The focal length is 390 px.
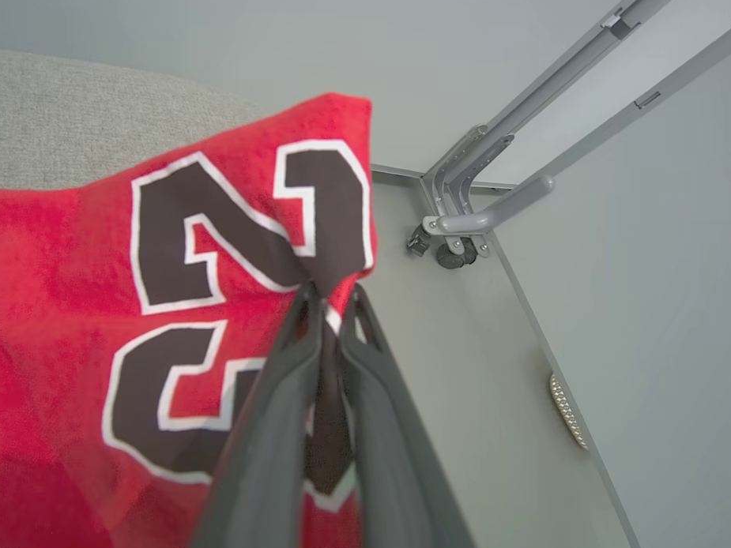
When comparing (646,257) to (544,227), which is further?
(544,227)

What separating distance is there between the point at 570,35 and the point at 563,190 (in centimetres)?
26.6

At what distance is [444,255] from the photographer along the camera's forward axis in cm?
82.4

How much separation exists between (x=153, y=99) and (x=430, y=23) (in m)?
0.456

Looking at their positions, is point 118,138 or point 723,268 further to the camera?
point 723,268

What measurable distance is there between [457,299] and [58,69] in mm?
736

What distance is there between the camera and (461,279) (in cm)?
85.6

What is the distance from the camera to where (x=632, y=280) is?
2.179 feet

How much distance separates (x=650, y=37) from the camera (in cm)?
66.3

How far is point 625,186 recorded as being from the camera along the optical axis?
67.5 cm

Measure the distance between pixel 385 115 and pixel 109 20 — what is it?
0.425 metres

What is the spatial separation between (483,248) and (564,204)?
180mm

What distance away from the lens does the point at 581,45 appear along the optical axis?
666 millimetres

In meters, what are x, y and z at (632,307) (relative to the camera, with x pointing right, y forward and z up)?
(0.436, 0.662, -0.054)

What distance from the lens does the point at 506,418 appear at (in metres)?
0.755

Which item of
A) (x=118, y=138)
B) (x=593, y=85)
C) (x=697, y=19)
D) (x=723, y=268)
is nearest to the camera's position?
(x=118, y=138)

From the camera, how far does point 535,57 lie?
0.668 meters

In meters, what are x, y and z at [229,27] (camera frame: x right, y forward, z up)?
(-0.169, 0.458, 0.308)

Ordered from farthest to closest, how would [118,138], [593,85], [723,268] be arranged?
[593,85], [723,268], [118,138]

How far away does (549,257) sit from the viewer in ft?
2.555

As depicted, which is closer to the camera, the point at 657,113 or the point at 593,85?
the point at 657,113

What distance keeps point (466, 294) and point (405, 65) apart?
1.534ft

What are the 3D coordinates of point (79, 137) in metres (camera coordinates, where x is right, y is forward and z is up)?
(-0.153, 0.191, 0.073)
